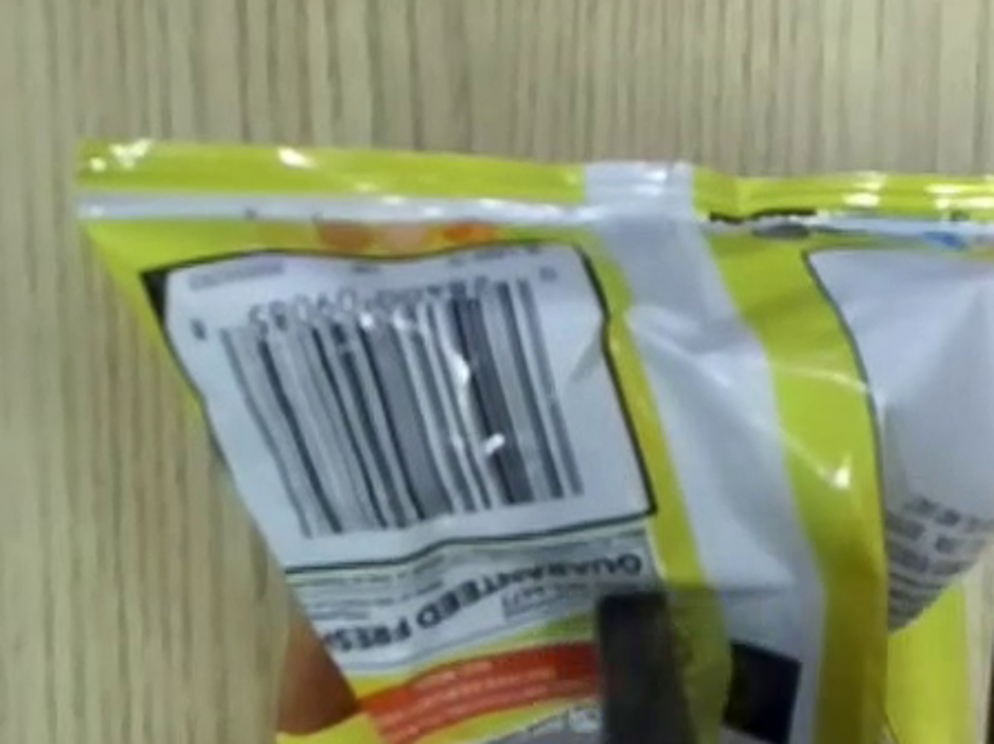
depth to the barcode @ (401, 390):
6.1 inches
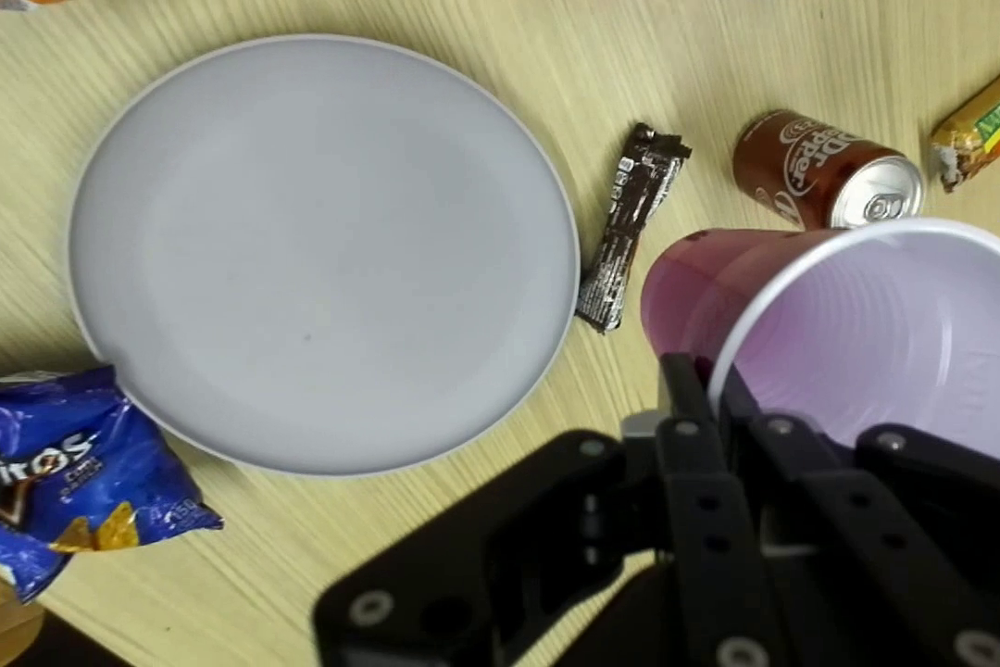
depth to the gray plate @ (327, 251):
15.0 inches
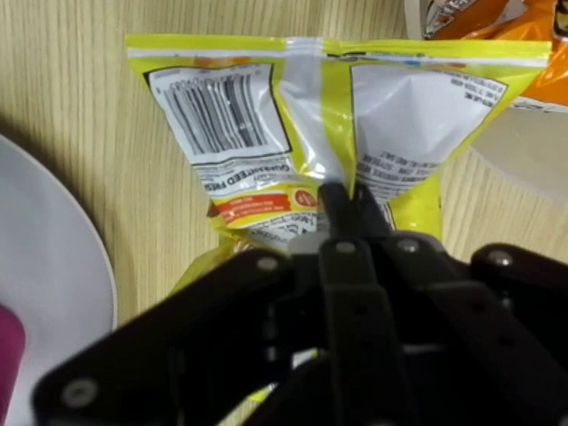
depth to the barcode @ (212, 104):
6.3 inches
